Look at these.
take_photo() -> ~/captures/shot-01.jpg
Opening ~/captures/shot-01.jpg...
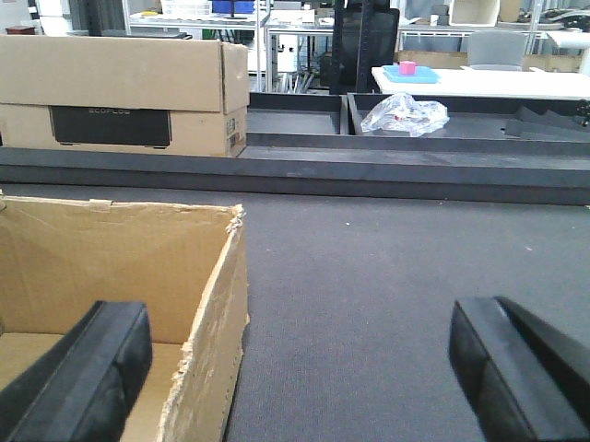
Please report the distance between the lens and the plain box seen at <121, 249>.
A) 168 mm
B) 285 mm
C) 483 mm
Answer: C
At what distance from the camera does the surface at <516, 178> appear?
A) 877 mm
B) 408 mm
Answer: A
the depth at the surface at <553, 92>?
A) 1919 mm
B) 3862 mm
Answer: A
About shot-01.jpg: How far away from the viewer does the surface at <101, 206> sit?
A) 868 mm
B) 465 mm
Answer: B
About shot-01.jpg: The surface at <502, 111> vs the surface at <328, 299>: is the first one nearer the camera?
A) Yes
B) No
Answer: B
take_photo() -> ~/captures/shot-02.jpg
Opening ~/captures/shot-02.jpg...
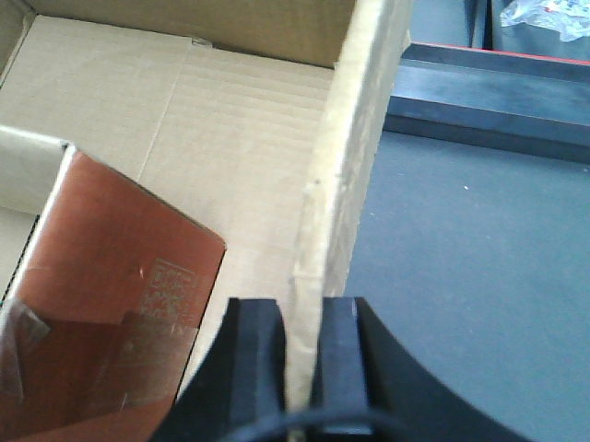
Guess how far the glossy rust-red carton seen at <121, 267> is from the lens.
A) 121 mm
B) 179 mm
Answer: B
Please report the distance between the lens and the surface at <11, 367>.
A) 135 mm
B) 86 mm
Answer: A
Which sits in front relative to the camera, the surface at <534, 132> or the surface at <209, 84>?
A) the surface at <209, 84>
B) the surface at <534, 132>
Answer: A
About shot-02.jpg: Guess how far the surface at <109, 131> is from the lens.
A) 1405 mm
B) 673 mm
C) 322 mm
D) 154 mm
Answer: C
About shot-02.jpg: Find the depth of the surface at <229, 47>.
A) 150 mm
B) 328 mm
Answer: B
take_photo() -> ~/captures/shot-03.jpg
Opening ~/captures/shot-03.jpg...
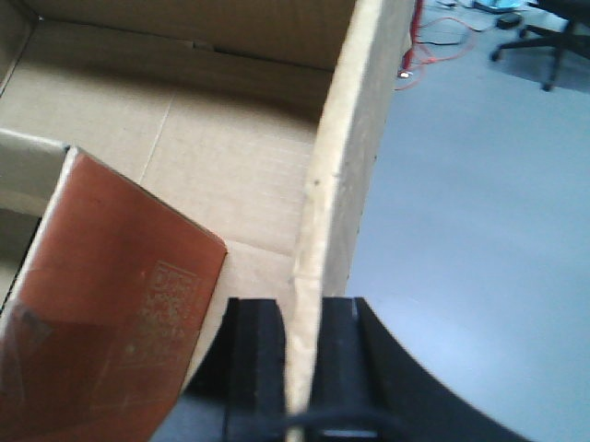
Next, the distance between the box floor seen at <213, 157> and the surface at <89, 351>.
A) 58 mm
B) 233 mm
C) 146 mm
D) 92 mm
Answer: C
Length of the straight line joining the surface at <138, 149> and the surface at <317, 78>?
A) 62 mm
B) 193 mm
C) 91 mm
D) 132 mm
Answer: D
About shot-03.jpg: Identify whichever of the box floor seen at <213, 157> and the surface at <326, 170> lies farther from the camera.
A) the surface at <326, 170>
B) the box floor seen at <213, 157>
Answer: B
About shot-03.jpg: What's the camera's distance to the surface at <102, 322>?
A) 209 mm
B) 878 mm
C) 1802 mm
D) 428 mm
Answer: A
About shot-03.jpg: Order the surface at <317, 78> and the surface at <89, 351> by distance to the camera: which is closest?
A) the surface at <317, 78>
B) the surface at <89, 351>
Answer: B
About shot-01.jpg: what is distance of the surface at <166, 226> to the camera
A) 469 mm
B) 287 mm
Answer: A
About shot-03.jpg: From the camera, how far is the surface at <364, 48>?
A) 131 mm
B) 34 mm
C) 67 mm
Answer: A
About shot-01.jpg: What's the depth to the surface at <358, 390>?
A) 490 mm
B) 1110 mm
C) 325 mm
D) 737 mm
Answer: A
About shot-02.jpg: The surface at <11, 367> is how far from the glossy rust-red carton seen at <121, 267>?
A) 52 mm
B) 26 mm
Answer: A
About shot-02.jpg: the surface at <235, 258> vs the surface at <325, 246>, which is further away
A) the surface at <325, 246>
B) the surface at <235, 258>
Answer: B
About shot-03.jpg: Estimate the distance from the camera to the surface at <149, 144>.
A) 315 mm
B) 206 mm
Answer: A
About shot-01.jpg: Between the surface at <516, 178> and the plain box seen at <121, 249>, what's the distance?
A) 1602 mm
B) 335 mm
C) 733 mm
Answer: C
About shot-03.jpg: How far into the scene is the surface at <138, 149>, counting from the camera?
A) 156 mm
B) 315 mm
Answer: B
